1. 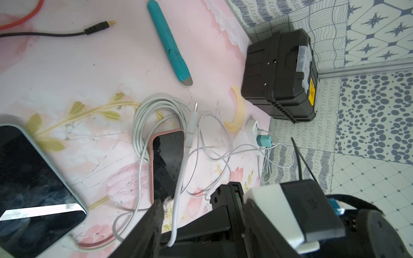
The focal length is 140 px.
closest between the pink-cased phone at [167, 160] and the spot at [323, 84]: The pink-cased phone at [167, 160].
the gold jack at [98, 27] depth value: 20.9 centimetres.
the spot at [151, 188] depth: 27.8 centimetres.
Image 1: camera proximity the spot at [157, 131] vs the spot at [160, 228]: The spot at [160, 228].
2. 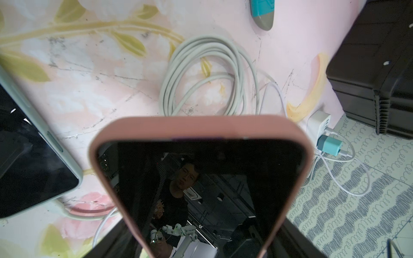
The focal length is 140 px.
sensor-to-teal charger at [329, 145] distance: 39.8 centimetres.
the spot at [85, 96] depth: 13.4 centimetres.
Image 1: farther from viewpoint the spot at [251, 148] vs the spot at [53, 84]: The spot at [251, 148].
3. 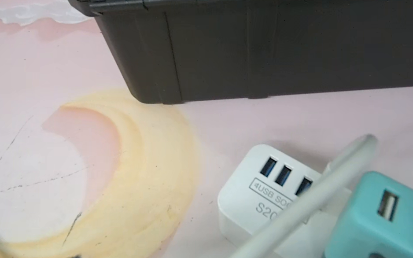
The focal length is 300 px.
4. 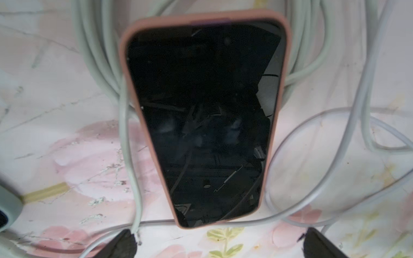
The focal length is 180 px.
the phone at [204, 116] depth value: 9.6 centimetres.
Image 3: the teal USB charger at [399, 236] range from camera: 9.6 centimetres.
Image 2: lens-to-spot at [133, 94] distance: 15.4 centimetres.
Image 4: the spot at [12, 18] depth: 9.4 centimetres.
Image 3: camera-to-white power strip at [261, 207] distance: 15.8 centimetres.
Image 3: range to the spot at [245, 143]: 22.0 centimetres.
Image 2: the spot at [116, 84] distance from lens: 14.2 centimetres.
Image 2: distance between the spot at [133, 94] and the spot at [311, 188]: 76.1 centimetres.
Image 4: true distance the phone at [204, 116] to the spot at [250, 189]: 7.2 centimetres.
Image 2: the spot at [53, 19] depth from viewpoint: 10.6 centimetres.
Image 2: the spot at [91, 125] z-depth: 14.6 centimetres.
